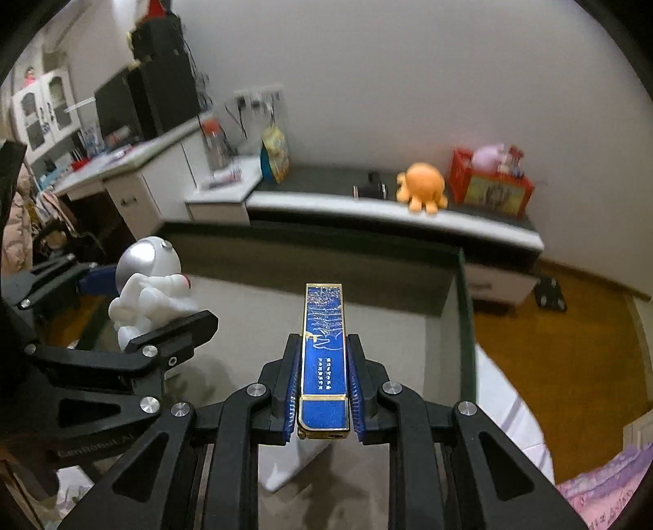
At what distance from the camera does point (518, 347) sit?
0.815m

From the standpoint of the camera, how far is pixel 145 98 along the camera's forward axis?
1.950 feet

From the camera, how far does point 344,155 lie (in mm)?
1017

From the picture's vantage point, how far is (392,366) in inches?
6.52

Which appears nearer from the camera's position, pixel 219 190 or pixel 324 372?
pixel 324 372

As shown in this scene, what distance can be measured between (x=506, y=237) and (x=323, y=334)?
2.922 feet

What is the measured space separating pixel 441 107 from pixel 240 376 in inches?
42.17

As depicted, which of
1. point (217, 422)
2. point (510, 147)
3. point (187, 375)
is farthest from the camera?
point (510, 147)

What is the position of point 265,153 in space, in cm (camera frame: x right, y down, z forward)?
(-22.2, -49.9, 89.0)

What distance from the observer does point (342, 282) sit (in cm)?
20.3

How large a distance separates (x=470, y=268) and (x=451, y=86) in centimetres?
71.3

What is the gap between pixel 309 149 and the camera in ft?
3.373

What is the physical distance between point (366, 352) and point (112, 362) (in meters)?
0.156

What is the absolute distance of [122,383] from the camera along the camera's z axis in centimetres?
6.8

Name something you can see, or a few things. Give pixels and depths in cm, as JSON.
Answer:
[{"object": "blue box", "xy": [323, 351], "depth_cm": 10.2}]

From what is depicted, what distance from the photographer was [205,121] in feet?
2.900

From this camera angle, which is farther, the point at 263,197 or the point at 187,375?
the point at 263,197

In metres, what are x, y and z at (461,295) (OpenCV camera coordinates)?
(0.089, 0.010, 0.142)
